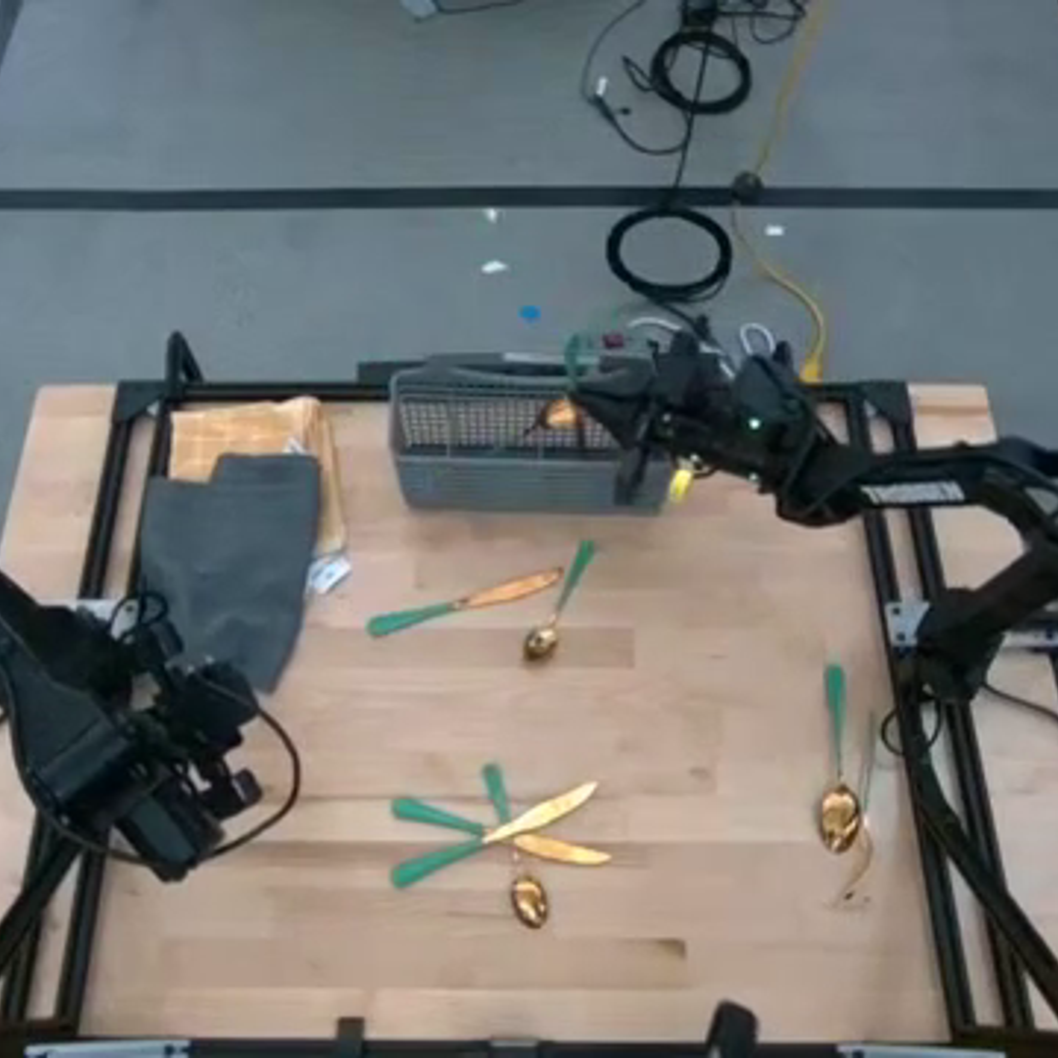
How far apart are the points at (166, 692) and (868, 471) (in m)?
0.643
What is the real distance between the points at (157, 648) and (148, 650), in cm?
1.0
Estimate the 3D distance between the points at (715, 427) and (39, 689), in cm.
61.3
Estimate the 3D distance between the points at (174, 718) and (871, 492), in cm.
62.2
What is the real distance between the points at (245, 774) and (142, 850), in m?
0.126
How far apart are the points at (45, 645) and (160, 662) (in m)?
0.147
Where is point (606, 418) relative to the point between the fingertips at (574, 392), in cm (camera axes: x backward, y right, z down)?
0.9, 3.2, 2.8
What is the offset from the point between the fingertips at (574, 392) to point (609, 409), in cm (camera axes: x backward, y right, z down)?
2.8, 3.2, 2.1
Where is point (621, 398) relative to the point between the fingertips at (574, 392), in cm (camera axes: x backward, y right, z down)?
1.5, 4.5, 0.8
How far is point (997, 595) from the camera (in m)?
0.812
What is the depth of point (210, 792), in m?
0.816
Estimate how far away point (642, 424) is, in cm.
91.3
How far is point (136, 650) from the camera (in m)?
0.822
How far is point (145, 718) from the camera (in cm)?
76.6
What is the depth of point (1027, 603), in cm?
79.6
